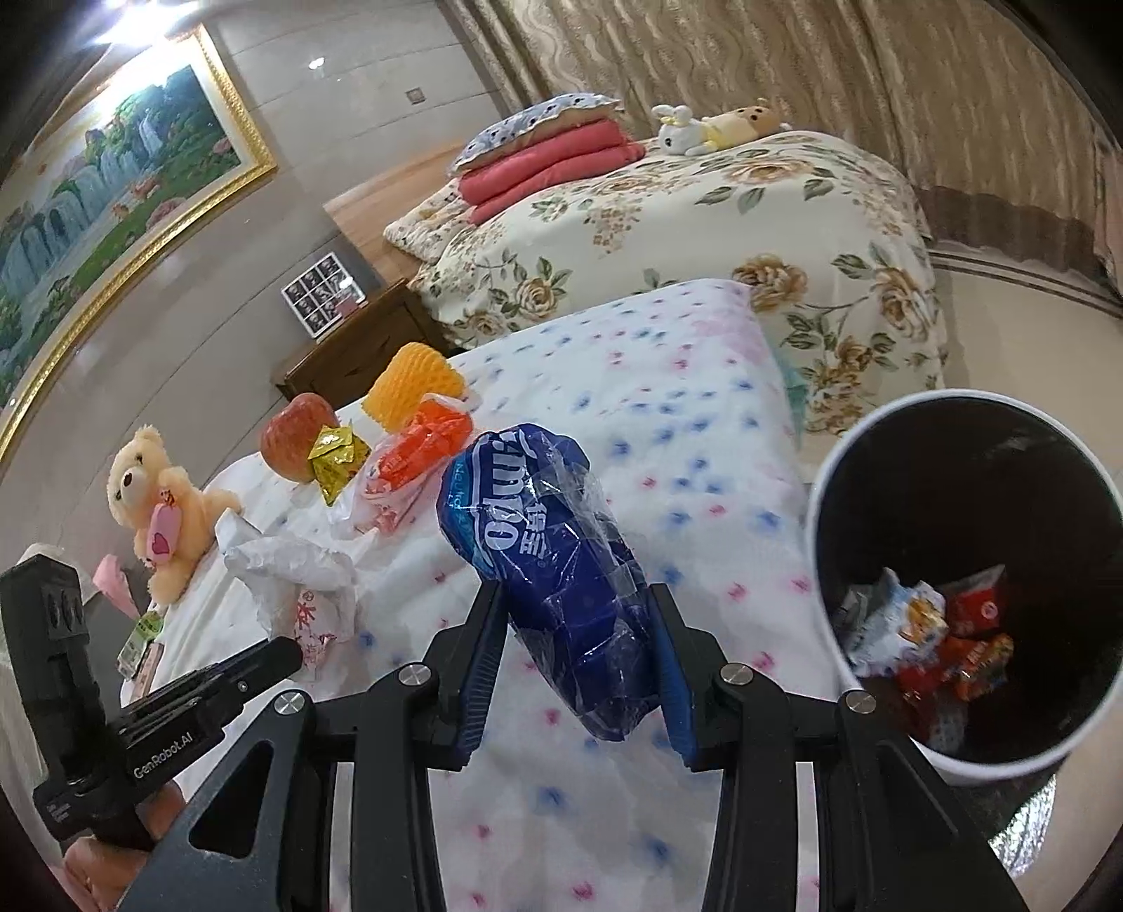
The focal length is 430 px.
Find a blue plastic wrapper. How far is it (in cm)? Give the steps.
Position in the image: (520, 504)
Edge pixels: (510, 616), (620, 538)
Size in the image = √((620 - 510)² + (616 - 538)²) = 135 px
Actual size ≈ 3.8 cm
Distance = focal length × actual size / size in the image = 430 × 3.8 / 135 = 12.1 cm
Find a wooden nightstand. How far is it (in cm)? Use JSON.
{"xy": [341, 365], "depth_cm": 118.2}
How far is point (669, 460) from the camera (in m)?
0.202
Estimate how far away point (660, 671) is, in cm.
9.8
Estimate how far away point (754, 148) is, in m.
0.691
